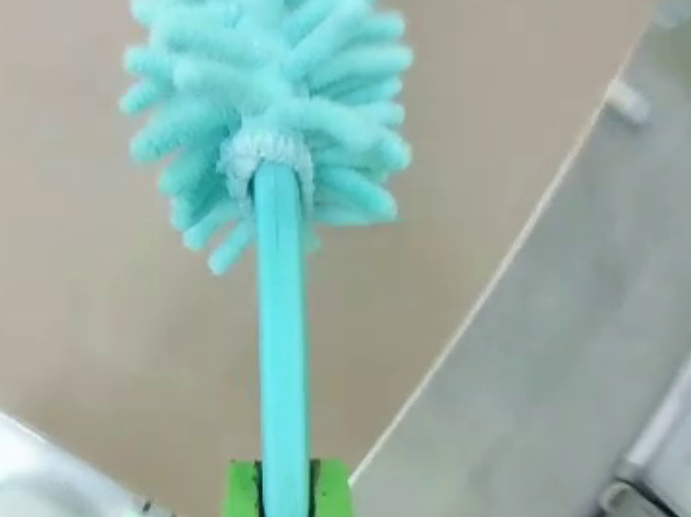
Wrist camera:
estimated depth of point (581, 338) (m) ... 1.36
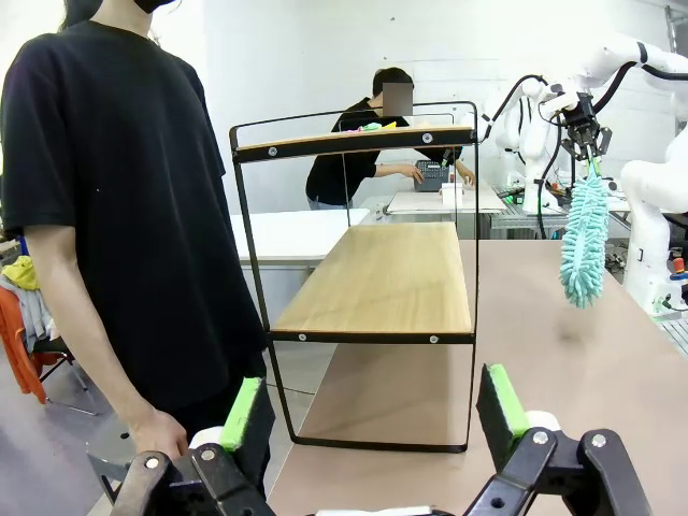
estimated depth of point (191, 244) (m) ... 0.57
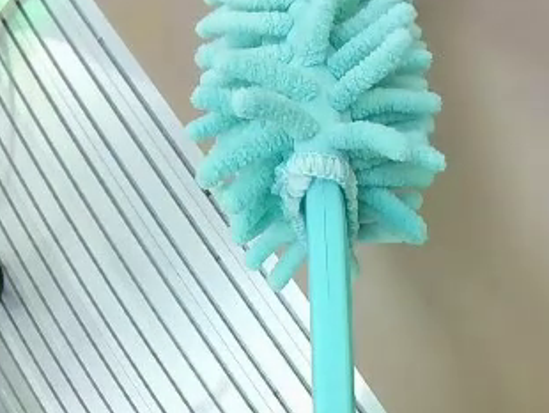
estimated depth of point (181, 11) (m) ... 0.48
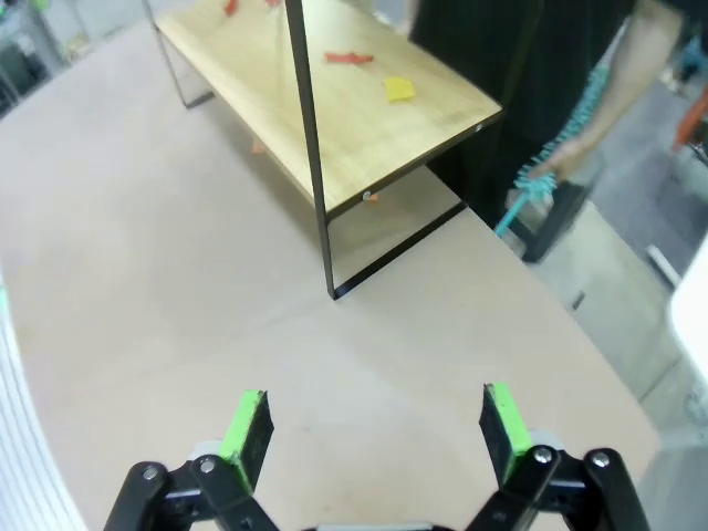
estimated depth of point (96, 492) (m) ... 0.37
